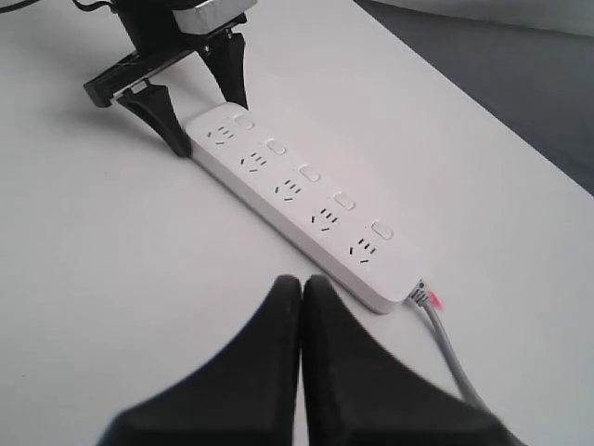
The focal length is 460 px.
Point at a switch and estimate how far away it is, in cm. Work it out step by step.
Position in the image: (378, 227)
Opposite edges: (372, 223), (392, 236)
Size in pixels = √((392 − 372)² + (236 − 223)²) = 24 px
Physical size ≈ 2.0 cm
Depth = focal length × physical size / size in pixels = 460 × 2.0 / 24 = 38.3 cm
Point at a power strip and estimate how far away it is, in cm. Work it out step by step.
Position in the image: (368, 255)
Opposite edges: (200, 115), (412, 294)
Size in pixels = √((412 − 200)² + (294 − 115)²) = 277 px
Physical size ≈ 25.0 cm
Depth = focal length × physical size / size in pixels = 460 × 25.0 / 277 = 41.5 cm
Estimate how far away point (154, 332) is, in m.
0.327
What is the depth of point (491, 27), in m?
0.804
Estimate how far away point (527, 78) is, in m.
0.795
